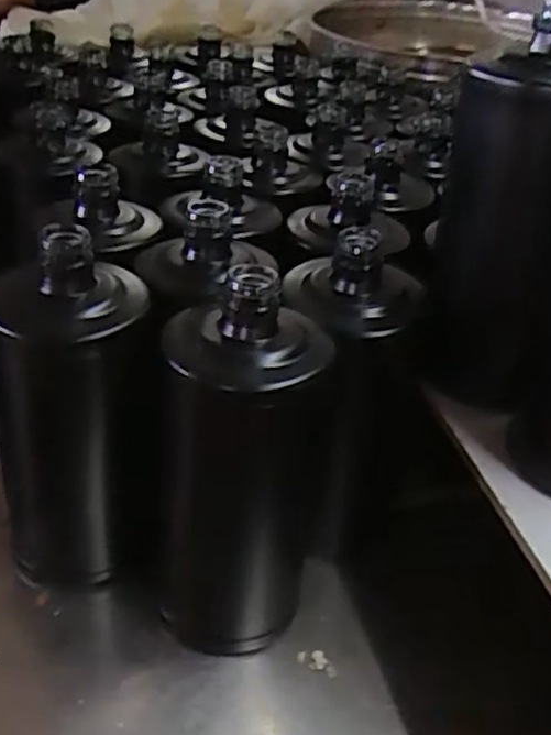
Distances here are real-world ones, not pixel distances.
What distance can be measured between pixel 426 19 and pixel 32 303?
0.842 metres

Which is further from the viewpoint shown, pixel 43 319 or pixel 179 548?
pixel 179 548

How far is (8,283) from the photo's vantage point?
366mm

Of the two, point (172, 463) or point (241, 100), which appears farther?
point (241, 100)

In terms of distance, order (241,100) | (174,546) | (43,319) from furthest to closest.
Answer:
(241,100), (174,546), (43,319)

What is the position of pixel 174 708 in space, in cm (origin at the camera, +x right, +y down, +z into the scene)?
(-4.9, 16.3, 36.5)

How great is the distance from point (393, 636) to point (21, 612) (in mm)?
200

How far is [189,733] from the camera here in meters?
0.357

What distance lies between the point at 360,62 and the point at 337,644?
587 millimetres

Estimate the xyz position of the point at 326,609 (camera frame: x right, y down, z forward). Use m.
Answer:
(0.028, 0.133, 0.423)

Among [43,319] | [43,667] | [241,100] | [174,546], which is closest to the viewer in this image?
[43,319]

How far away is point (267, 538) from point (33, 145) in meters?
0.318

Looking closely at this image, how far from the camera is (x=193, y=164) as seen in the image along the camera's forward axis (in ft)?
1.767

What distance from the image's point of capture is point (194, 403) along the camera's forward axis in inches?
14.59

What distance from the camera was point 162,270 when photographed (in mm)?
397

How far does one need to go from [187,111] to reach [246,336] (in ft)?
1.359

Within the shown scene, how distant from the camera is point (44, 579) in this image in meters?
0.421

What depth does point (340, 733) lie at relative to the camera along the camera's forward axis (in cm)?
36.5

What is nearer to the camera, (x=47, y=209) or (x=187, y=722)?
(x=187, y=722)

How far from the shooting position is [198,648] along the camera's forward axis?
39.7 centimetres

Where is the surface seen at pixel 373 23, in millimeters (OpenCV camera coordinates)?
(131, -459, 988)

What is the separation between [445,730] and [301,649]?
0.079 meters

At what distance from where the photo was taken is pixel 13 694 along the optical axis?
364 millimetres
